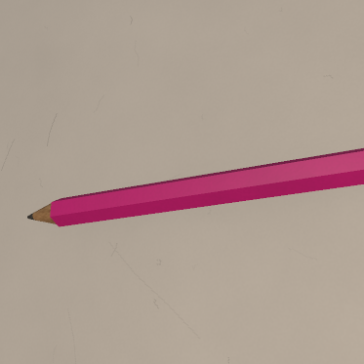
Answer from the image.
How far would I have to move to get from point (189, 196) to the pencil seen at (260, 182) in a straight line? I need it in metres. -> 0.023
i need the depth for point (86, 159)
I need it in metres. -> 0.191
How far off is the pencil seen at (260, 182) from whoever took this picture? I need it in metres. -> 0.143
Which one is more distant from the lens: point (118, 37) or point (211, 89)? -> point (118, 37)
Which is farther away in this picture, point (189, 196) or point (155, 11)? -> point (155, 11)
Depth reading at point (260, 180)? I need it in metres. -> 0.143
depth from camera for point (221, 233)
I need it in metres. -> 0.155
